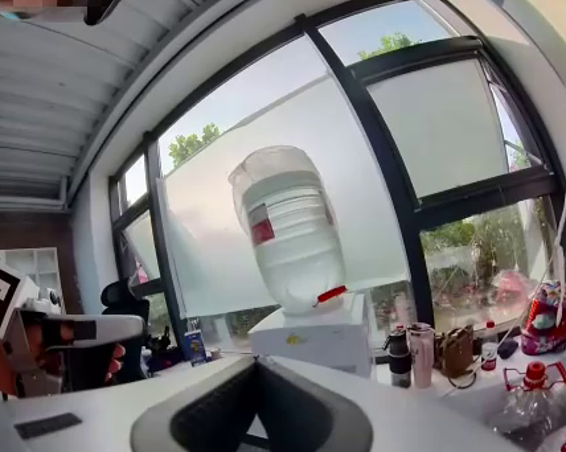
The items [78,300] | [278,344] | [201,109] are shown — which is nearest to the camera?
[278,344]

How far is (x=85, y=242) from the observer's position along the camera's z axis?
66.83 inches

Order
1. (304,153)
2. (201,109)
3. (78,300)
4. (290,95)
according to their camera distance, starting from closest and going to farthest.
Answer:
(304,153)
(290,95)
(201,109)
(78,300)

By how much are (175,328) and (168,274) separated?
0.447 m

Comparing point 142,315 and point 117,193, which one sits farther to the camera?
point 117,193

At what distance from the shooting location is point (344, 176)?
1031 mm

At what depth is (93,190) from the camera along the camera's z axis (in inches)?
68.01

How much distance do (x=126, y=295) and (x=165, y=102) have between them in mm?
1590

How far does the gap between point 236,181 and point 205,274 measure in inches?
39.38

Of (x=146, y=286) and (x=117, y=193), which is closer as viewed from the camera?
(x=146, y=286)

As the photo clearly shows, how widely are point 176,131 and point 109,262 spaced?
154.0 centimetres

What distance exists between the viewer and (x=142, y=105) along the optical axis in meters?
1.357

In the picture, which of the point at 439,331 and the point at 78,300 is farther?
the point at 78,300

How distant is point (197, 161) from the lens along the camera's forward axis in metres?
1.452

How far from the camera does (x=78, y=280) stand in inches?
72.28

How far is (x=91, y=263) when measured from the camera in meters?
1.587

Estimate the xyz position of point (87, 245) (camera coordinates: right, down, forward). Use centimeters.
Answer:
(-218.5, 13.1, 165.8)

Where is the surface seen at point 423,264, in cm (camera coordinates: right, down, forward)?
(61.0, 14.7, 77.8)

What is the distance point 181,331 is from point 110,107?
2.128 m

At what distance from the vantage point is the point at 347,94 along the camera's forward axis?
96.6 cm

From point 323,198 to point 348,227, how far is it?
50.6 centimetres

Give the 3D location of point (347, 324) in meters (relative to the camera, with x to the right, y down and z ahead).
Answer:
(0.140, 0.202, 0.385)

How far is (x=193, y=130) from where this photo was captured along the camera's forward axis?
4.935ft
